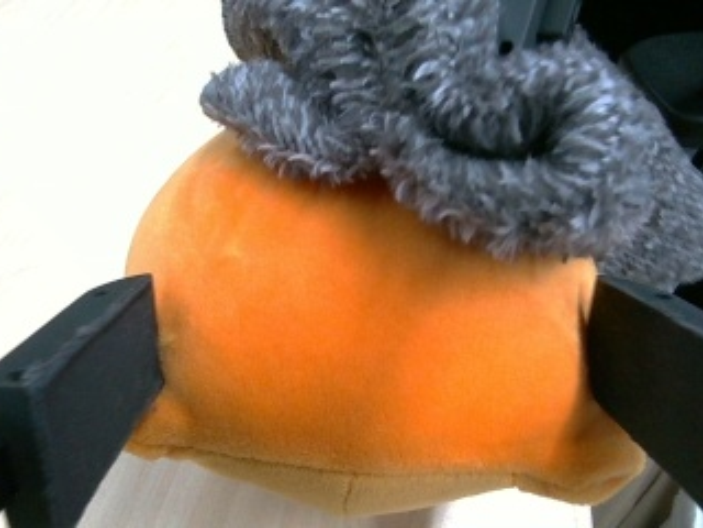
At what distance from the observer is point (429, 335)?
0.274 ft

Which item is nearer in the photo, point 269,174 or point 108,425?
point 108,425

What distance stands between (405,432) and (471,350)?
1.8 centimetres

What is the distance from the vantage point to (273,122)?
0.082 m

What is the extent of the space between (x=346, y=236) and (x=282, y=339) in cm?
2.2

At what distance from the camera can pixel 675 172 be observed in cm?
13.1

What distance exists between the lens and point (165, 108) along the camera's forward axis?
28.8 centimetres

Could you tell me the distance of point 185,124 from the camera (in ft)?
0.920

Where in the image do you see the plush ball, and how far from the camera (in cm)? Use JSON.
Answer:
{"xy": [356, 320], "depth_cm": 8.4}

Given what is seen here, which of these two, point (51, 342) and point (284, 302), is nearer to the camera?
point (51, 342)

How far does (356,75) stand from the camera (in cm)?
9.1

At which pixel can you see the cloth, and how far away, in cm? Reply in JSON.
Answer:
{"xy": [477, 144], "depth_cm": 8.7}

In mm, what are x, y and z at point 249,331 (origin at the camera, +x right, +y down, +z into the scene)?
(-18, 12, 85)

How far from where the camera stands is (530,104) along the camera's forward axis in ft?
0.278

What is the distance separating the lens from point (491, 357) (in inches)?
3.31

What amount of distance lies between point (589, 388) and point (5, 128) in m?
0.318

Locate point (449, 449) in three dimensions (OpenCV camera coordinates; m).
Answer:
(0.017, 0.032, 0.082)

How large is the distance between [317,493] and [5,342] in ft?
0.551
